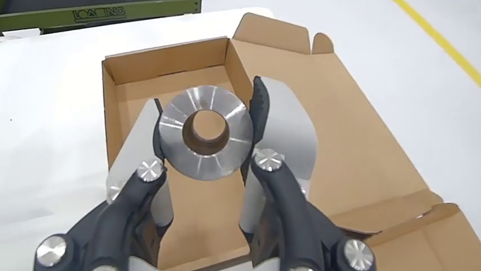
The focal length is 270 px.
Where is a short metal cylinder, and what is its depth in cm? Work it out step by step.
Location: (201, 158)
Opposite edges: (197, 87), (215, 179)
Apparent span = √((215 − 197)² + (179 − 87)²) = 94 px
True span ≈ 3.9 cm
Distance from the camera = focal length × true span / apparent span = 270 × 3.9 / 94 = 11.2 cm
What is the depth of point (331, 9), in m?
1.669
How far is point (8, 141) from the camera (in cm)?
41.1
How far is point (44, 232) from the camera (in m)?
0.341
